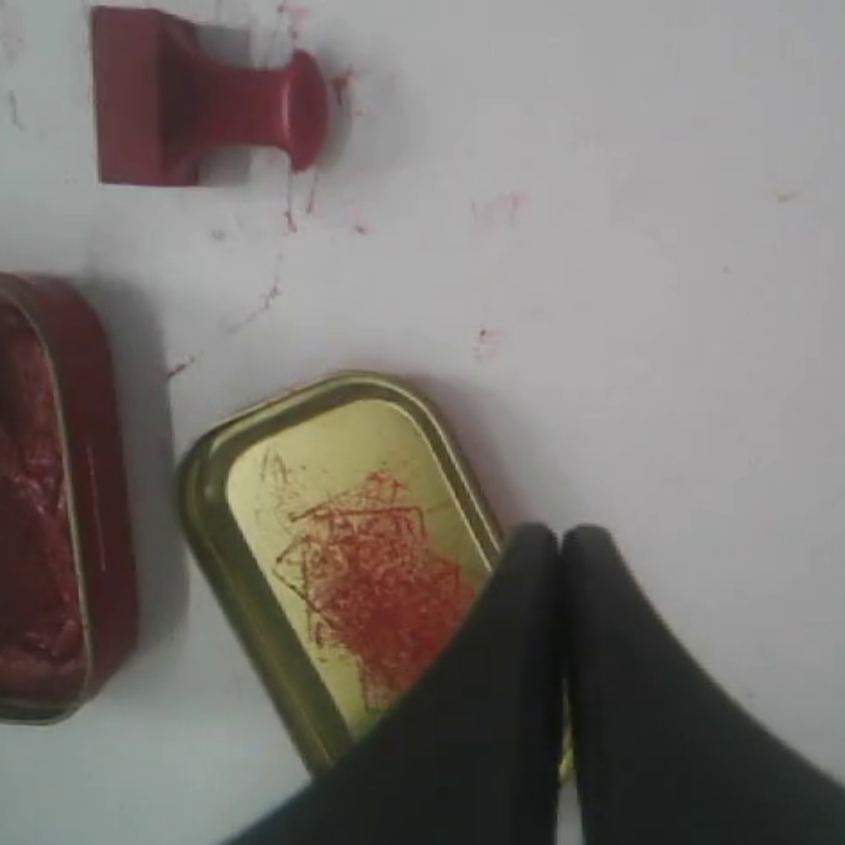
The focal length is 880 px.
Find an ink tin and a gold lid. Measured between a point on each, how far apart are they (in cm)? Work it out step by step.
Ink tin: at (111, 536), depth ≈ 25.3 cm
Gold lid: at (317, 501), depth ≈ 24.5 cm
Difference across the image ≈ 6.1 cm
Depth difference = 25.3 - 24.5 = 0.8 cm
Total distance = √(difference across the image² + depth difference²) = √(6.1² + 0.8²) = 6.2 cm
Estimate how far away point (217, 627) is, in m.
0.260
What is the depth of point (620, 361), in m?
0.226
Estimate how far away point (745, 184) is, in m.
0.214
